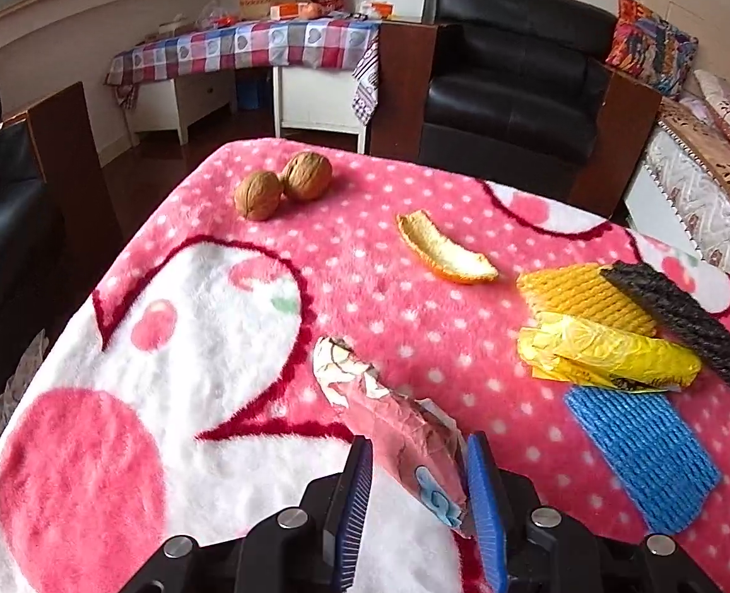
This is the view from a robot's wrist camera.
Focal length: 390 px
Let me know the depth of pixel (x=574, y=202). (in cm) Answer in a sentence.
The estimated depth of pixel (x=574, y=202) from the camera is 118.2 cm.
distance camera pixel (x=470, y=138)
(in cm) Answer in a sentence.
Seen from the camera, pixel (x=470, y=138) lies at a depth of 115.8 cm.
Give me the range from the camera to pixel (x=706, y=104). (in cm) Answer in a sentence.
Seen from the camera, pixel (x=706, y=104) lies at a depth of 87.5 cm.
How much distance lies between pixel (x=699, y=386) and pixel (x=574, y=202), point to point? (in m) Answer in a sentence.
Between pixel (x=699, y=386) and pixel (x=574, y=202), the distance is 1.203 m.
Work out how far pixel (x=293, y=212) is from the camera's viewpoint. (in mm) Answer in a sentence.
The distance between the lens and pixel (x=293, y=212) is 259 mm.
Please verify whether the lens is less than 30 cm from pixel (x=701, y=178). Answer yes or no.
no
